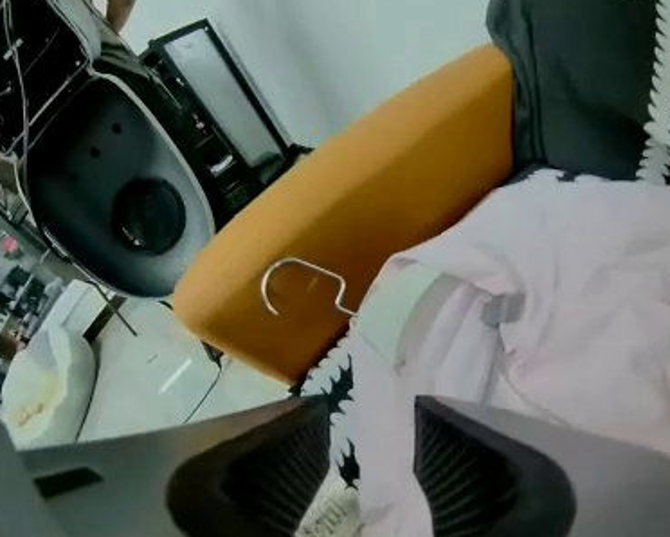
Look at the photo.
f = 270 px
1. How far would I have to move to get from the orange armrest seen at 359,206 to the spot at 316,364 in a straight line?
distance from the orange armrest seen at 359,206 to the spot at 316,364 is roughly 216 mm
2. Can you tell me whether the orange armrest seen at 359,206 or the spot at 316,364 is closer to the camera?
Between the orange armrest seen at 359,206 and the spot at 316,364, the one closer to the camera is the orange armrest seen at 359,206.
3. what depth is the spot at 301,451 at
Along the camera's viewing axis, the spot at 301,451 is 83 mm out.
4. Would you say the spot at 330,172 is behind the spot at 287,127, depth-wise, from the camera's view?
no
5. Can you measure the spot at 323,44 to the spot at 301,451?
The spot at 301,451 lies at a distance from the spot at 323,44 of about 1005 mm.
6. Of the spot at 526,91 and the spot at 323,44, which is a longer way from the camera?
From the camera's viewpoint, the farther of the spot at 526,91 and the spot at 323,44 is the spot at 323,44.
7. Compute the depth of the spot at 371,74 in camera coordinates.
The photo places the spot at 371,74 at a depth of 699 mm.
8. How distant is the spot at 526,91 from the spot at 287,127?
The direct distance between the spot at 287,127 and the spot at 526,91 works out to 1323 mm.
